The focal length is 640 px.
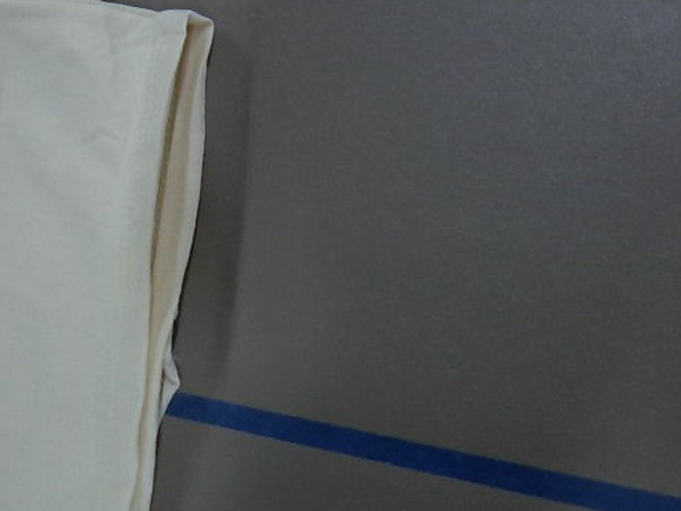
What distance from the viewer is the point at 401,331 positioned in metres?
0.235

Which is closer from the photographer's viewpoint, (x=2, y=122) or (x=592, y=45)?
(x=592, y=45)

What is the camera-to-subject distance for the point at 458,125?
0.235m

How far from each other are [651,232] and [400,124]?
94mm

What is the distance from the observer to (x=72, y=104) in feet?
0.823

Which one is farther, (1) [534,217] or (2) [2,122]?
(2) [2,122]

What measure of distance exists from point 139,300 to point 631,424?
0.180 m

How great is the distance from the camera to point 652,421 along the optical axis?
22.0 centimetres

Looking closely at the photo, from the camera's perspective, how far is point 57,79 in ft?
0.828

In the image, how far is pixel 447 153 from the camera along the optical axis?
9.26 inches

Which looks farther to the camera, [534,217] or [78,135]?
[78,135]

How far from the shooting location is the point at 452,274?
23.3 cm

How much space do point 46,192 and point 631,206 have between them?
0.219 meters

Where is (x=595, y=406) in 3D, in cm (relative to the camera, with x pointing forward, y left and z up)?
(22.3, -8.8, -5.2)

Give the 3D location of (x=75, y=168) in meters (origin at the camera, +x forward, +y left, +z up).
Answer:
(0.249, 0.104, 0.034)

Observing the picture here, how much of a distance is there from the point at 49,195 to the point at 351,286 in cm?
12.6

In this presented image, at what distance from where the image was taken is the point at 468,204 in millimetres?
233

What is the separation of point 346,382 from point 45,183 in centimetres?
14.3

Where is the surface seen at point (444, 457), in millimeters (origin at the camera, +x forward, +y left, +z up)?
(230, -37, -72)

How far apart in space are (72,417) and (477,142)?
0.605ft

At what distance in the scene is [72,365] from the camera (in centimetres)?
24.4
